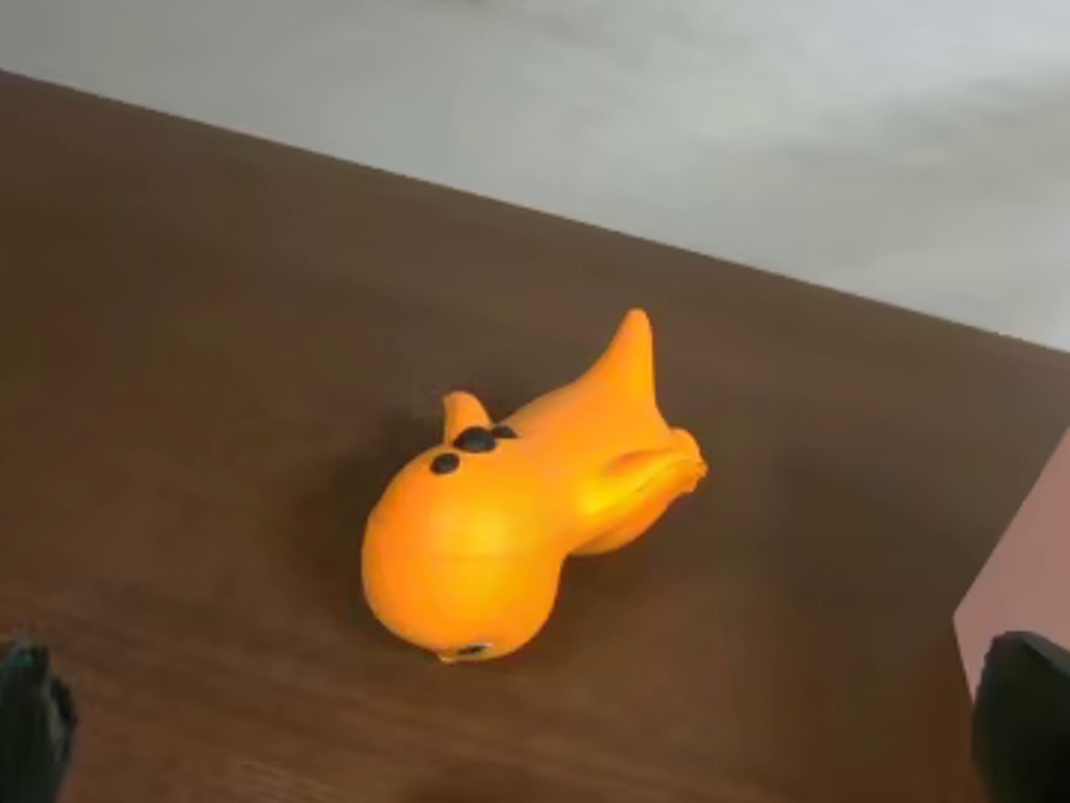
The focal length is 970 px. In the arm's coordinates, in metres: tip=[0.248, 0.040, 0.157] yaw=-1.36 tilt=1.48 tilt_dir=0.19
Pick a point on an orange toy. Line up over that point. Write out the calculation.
Orange toy: at (540, 490)
Going straight down, the gripper lands: below the picture
Offset right in the picture ≈ 0.028 m
Offset up in the picture ≈ 0.168 m
Picture right, in the arm's axes = (cos(yaw), sin(yaw)) = (cos(-1.36), sin(-1.36)) = (0.209, -0.978)
Picture up, in the arm's axes = (-sin(yaw), cos(yaw)) = (0.978, 0.209)
Move = offset right · picture right + offset up · picture up = 0.028 · (0.209, -0.978) + 0.168 · (0.978, 0.209) = (0.170, 0.008) m
Goal = tip + move = (0.248, 0.040) + (0.170, 0.008) = (0.418, 0.048) m
Length of the move = √(0.170² + 0.008²) = 0.170 m
Lined up before moving (within 0.02 m)? 0.170 ≥ 0.02, so no
